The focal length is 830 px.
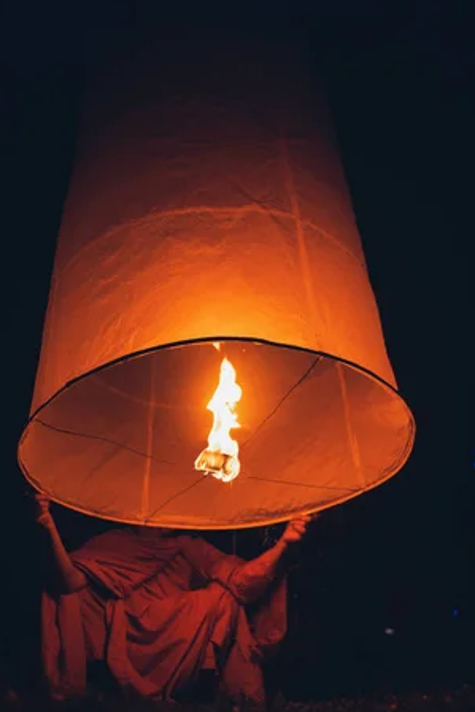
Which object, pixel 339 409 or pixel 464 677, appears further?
pixel 464 677

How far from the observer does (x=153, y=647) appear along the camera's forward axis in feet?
12.6

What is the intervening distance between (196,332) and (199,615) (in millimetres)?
1929

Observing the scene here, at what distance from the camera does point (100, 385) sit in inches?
151

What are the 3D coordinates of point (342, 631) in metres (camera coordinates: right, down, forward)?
(0.69, 1.82, 5.37)

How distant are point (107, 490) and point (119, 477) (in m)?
0.11

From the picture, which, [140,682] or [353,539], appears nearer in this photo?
[140,682]

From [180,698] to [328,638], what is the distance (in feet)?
5.46

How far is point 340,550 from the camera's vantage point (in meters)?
5.36

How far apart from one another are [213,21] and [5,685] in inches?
104

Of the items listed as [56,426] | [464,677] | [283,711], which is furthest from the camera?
[464,677]

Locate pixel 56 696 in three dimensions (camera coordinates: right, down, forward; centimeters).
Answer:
(-63, 119, 285)

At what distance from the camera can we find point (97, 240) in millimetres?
2924

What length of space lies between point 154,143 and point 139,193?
24 cm

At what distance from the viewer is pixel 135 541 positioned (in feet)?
14.2

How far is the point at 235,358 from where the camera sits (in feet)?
12.7

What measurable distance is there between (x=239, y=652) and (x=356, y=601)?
1.76 meters

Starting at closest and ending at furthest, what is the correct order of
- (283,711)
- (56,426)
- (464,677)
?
(283,711)
(56,426)
(464,677)

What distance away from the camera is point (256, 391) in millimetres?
3832

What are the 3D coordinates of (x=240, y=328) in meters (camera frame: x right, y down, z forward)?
(0.01, -0.09, 2.58)

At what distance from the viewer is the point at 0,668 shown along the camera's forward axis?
3568 millimetres

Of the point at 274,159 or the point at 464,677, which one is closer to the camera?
the point at 274,159

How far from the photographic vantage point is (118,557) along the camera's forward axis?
416 centimetres
